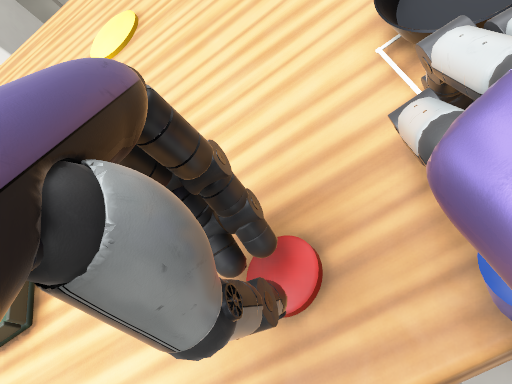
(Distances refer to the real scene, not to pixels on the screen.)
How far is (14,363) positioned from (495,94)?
1.783ft

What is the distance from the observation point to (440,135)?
16.5 cm

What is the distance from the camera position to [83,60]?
17.6 cm

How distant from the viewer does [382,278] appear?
294 mm

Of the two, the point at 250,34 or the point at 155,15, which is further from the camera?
the point at 155,15

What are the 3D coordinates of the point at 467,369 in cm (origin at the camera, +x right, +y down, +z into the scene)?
(12.8, 10.8, 24.9)

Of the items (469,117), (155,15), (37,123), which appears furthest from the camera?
(155,15)

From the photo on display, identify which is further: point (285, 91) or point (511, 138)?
point (285, 91)

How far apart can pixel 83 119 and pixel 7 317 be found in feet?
1.393

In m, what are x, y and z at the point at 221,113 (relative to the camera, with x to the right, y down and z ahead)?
(-0.040, -0.091, 0.477)

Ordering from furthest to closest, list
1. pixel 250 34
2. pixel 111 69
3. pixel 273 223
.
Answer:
1. pixel 250 34
2. pixel 273 223
3. pixel 111 69

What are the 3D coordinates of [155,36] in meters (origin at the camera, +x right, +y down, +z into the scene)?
(-0.161, -0.249, 0.656)

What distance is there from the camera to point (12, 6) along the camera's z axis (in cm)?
212.3

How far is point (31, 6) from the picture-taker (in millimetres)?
2756

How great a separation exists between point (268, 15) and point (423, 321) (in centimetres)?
40.4

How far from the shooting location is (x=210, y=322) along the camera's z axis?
0.167 metres

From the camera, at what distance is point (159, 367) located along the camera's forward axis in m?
0.363

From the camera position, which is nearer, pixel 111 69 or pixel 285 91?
pixel 111 69

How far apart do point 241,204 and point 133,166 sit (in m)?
0.075

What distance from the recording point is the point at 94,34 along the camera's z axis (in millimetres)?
800

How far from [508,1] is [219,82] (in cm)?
30.5

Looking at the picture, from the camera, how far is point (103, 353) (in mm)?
407

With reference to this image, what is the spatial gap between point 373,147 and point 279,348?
180mm
